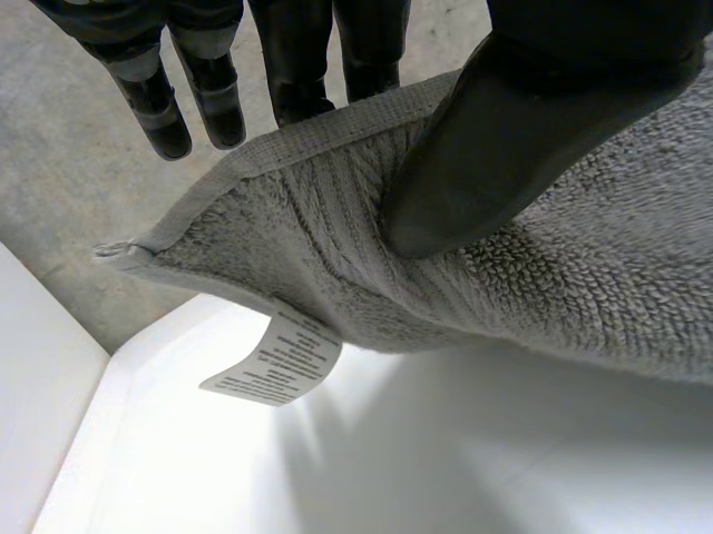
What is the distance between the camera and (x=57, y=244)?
1.932 ft

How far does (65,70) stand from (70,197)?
0.16m

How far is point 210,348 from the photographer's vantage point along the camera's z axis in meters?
0.47

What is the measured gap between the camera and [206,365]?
1.444 feet

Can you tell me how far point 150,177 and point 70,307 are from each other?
0.22 meters

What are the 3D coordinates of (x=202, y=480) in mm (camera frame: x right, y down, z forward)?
(-106, 143, 296)

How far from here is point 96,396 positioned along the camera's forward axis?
52.5 centimetres

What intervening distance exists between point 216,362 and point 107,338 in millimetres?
308

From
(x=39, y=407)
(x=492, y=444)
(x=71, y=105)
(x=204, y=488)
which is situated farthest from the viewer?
(x=71, y=105)

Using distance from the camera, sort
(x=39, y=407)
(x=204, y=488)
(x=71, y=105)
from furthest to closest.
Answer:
1. (x=71, y=105)
2. (x=39, y=407)
3. (x=204, y=488)

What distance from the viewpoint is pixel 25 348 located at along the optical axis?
471mm

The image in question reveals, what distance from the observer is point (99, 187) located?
585 millimetres

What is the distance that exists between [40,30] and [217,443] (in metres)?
0.54

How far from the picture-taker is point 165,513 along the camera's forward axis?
284mm

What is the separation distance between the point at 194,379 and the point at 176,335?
0.15 meters

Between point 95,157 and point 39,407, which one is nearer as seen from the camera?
point 39,407

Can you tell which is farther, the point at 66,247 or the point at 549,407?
the point at 66,247

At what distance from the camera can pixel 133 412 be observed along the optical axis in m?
0.43

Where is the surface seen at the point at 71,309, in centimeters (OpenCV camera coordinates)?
(-40.6, 5.6, 61.6)

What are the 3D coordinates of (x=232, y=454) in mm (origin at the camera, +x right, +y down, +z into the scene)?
(-88, 129, 305)

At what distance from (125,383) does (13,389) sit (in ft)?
0.36

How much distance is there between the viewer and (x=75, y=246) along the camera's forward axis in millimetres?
596

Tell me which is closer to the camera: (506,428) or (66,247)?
(506,428)
